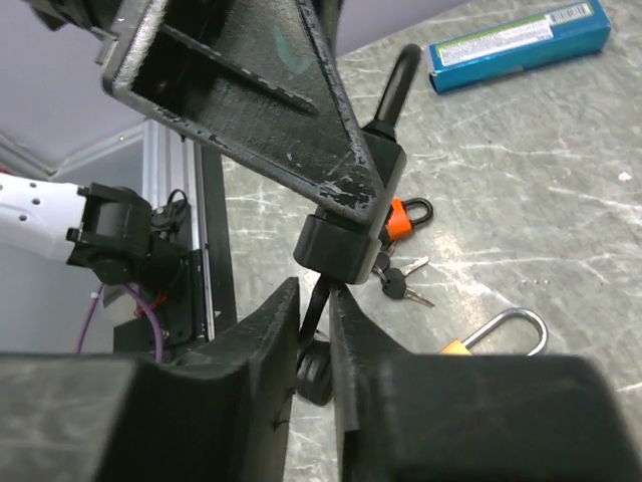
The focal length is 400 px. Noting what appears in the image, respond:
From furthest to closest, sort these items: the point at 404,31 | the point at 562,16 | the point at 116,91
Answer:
the point at 404,31, the point at 562,16, the point at 116,91

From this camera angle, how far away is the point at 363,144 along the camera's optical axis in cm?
11.9

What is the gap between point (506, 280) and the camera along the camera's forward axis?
1.247 feet

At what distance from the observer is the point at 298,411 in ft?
1.279

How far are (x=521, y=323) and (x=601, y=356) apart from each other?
0.216 feet

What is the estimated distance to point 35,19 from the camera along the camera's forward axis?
498mm

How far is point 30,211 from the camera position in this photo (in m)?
0.343

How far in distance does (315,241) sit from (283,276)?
13.27 inches

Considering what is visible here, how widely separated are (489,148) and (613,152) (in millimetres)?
120

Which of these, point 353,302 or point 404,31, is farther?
point 404,31

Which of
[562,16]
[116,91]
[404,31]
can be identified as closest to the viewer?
[116,91]

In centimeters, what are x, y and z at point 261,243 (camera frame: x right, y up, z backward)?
(-8.2, -0.6, -48.6)

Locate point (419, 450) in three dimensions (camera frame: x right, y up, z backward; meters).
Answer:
(0.007, -0.016, -0.029)

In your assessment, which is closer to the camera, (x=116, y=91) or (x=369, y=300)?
(x=116, y=91)

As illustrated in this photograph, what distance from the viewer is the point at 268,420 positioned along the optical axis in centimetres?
7.9

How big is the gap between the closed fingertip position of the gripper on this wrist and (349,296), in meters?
0.030

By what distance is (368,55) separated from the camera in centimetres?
56.2

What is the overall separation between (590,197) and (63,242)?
0.506 metres

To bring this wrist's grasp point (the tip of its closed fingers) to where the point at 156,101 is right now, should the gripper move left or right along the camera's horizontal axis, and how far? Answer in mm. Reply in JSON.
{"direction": "left", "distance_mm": 46}

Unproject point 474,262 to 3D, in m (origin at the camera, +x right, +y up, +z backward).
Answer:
(0.148, -0.024, -0.397)

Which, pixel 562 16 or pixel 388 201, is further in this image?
pixel 562 16

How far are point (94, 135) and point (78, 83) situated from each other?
99 millimetres

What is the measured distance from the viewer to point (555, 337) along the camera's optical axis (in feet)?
1.142

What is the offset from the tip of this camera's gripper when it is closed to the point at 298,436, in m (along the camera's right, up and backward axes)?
(-0.024, -0.173, -0.231)

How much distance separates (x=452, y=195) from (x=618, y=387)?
0.228m

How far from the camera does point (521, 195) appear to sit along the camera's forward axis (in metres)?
0.410

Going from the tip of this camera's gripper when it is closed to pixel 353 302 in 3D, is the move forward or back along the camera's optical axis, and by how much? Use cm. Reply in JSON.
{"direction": "back", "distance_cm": 3.3}
